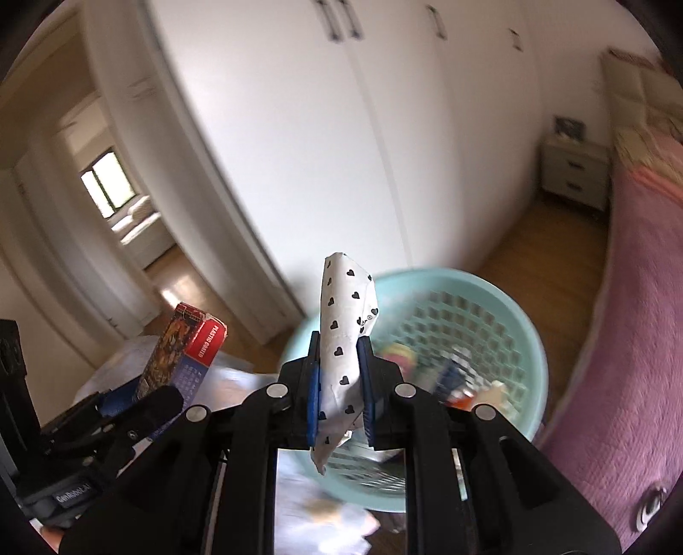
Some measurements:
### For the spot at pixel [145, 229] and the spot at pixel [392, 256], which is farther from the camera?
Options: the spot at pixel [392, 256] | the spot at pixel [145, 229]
the spot at pixel [145, 229]

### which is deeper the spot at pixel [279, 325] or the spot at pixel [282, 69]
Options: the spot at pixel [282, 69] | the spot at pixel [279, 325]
the spot at pixel [279, 325]

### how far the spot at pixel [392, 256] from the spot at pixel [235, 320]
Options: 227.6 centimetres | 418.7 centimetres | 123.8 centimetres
123.8 centimetres

